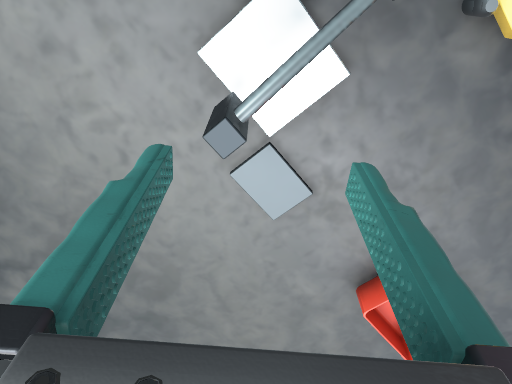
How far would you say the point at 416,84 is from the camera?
1.417 feet

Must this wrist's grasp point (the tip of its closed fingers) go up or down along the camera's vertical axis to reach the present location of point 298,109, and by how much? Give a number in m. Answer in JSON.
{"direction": "up", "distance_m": 0.088}

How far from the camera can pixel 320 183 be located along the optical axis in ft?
1.632

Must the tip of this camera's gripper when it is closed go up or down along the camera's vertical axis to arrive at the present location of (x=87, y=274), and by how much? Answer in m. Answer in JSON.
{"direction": "down", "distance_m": 0.030}

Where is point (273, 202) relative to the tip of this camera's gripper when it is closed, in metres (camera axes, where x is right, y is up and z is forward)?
(0.022, -0.025, 0.333)

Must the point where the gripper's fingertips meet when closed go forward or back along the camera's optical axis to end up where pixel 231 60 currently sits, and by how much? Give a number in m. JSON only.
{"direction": "forward", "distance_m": 0.239}

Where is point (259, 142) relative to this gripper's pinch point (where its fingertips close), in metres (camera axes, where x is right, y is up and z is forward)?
(0.002, 0.054, 0.302)

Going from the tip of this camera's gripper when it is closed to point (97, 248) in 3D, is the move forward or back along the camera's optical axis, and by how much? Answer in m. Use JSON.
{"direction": "back", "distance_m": 0.072}

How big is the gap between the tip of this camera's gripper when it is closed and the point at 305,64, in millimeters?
196

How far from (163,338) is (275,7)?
1.848 ft

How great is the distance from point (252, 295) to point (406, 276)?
52.1 cm

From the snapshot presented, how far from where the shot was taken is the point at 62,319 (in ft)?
0.249

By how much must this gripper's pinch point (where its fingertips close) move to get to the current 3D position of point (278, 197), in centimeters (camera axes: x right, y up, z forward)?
(2.8, -1.8, 32.9)

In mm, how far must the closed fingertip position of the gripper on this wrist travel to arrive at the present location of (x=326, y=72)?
285

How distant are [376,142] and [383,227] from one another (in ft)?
1.218

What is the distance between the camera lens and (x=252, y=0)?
0.378m

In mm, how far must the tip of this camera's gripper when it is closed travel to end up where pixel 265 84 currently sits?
180

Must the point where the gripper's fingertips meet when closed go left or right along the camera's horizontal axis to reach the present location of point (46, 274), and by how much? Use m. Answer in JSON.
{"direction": "left", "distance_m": 0.052}

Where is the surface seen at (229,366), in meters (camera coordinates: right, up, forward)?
(-0.004, -0.028, 0.058)

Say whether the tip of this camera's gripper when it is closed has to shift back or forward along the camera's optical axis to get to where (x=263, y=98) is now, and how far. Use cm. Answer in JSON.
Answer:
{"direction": "forward", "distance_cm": 15.9}
